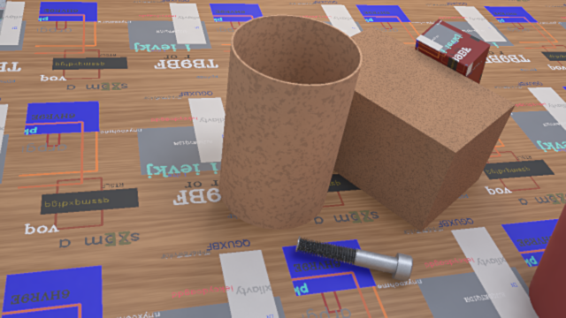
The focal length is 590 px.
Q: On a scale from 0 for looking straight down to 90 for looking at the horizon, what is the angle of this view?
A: 49 deg.
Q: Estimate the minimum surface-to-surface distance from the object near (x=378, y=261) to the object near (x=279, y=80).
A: 14 mm.
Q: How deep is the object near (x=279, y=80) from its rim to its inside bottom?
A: 108 mm.
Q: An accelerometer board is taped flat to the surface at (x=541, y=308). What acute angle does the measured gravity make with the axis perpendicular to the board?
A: 83 deg.
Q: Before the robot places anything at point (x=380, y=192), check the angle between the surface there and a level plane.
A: 90 deg.
